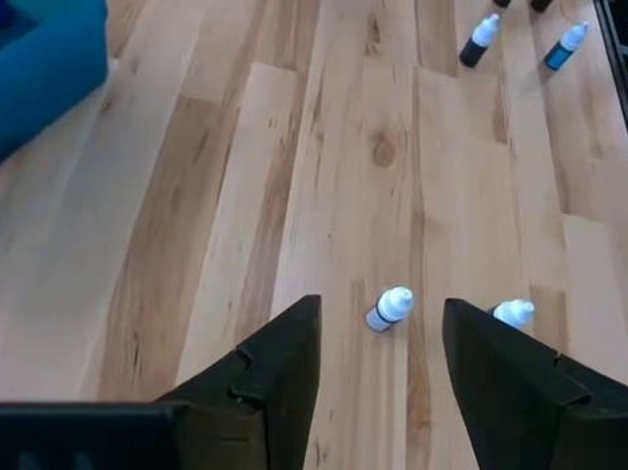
Query: fingertips to the black-banded bottle near (388,310) under 0.1 m?
Result: no
